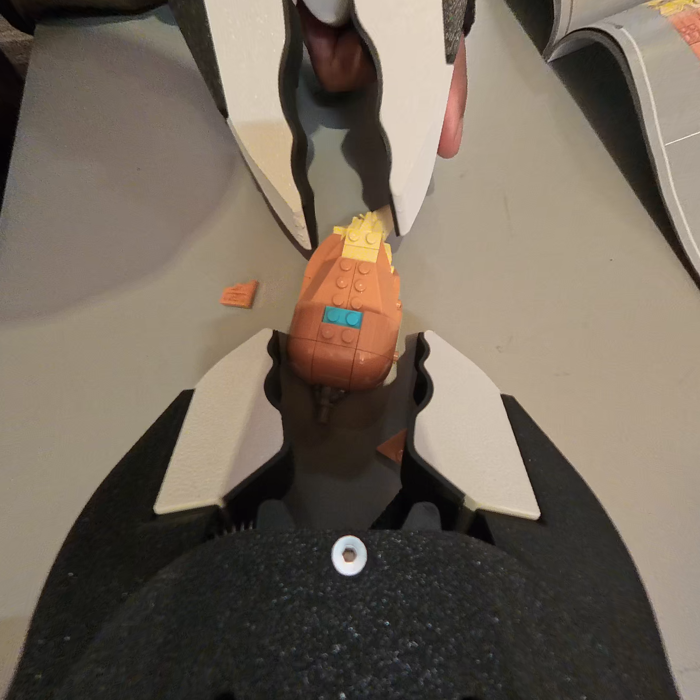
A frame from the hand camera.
Along the camera's viewing axis, the surface at (431, 65) is 10 centimeters out.
The estimated depth of the surface at (314, 118) from the camera is 18 centimeters.
Ranking the surface at (559, 182) and the surface at (610, 675) by depth, the farther comes out as the surface at (559, 182).
The depth of the surface at (544, 514) is 6 centimeters.
